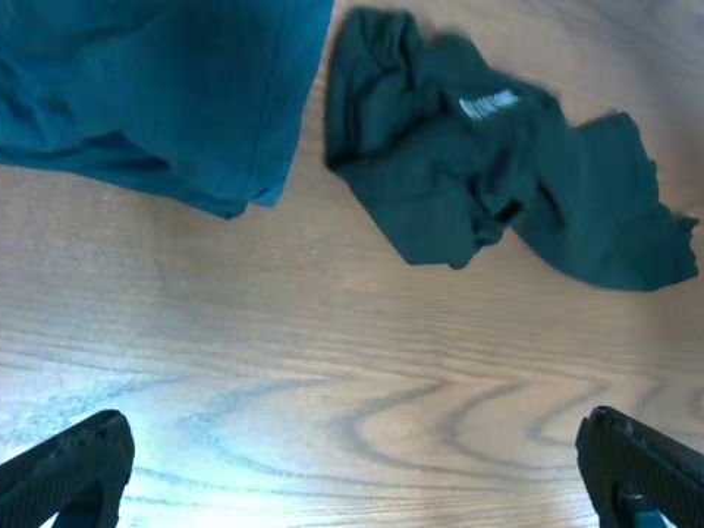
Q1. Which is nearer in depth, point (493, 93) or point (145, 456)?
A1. point (145, 456)

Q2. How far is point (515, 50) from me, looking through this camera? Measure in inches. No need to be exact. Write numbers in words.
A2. nineteen inches

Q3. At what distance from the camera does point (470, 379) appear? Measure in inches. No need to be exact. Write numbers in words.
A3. seventeen inches

